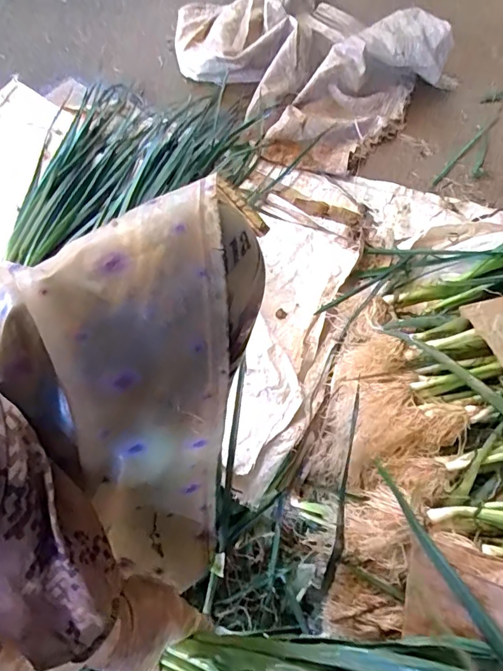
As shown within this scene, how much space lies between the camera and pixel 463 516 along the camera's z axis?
0.447 meters

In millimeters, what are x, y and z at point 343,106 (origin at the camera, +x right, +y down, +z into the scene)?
(195, -487, 958)

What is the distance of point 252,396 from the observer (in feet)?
2.249

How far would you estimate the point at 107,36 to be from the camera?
114.6 centimetres

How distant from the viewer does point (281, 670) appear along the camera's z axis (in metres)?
0.402

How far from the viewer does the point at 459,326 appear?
60.1cm

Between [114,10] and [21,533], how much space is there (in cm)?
135.3

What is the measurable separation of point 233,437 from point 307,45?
828 millimetres

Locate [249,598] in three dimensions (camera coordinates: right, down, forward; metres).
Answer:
(-0.002, 0.322, 0.583)

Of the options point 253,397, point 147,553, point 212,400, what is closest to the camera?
point 212,400

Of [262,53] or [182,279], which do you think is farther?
[262,53]

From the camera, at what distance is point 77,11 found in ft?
4.034

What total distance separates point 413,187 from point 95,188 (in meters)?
0.638

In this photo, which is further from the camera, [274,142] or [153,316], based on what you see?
[274,142]

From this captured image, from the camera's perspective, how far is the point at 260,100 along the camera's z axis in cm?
95.1

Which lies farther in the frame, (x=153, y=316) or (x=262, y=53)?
(x=262, y=53)

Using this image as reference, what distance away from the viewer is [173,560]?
51.1 centimetres

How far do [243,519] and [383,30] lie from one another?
88.9 cm

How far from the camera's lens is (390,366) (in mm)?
586

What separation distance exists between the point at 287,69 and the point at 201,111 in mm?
202

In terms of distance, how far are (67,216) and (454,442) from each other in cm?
78.2

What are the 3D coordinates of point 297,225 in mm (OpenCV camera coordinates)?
(86, -205, 850)

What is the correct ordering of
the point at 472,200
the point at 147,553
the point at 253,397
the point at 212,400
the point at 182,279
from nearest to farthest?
the point at 182,279, the point at 212,400, the point at 147,553, the point at 253,397, the point at 472,200
